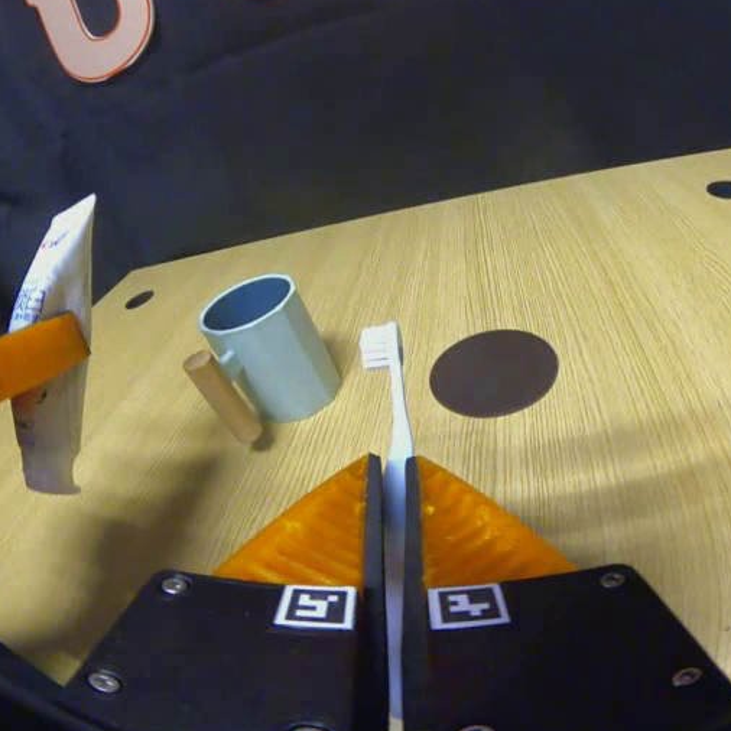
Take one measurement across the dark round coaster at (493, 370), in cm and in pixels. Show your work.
Real span ≈ 8.6 cm
Edge pixels: (431, 386), (557, 360)
Apparent span = √((557 - 431)² + (386 - 360)²) = 129 px
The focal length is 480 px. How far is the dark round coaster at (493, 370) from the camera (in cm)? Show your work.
Distance from the camera = focal length × real span / apparent span = 480 × 8.6 / 129 = 32.0 cm
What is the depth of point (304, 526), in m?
0.104
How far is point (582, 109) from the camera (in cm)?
49.8
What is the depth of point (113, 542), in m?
0.248
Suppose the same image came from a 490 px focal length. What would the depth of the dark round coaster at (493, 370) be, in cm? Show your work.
Distance from the camera = focal length × real span / apparent span = 490 × 8.6 / 129 = 32.7 cm
